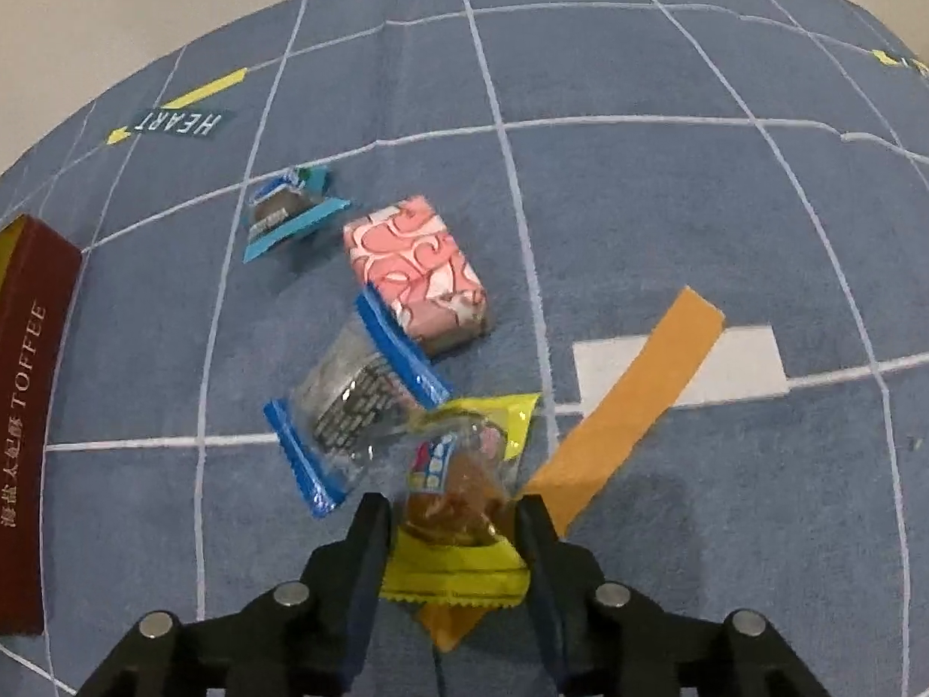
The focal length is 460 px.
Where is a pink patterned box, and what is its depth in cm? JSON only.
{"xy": [414, 273], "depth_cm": 13.1}
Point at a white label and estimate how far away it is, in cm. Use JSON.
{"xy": [739, 363], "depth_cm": 13.1}
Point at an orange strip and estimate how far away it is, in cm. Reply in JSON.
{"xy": [625, 406], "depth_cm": 13.3}
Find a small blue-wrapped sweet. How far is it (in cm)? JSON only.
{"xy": [289, 218], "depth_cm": 15.3}
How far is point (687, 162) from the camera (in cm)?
15.9
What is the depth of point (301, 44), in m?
0.241
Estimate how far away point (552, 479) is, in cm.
13.0
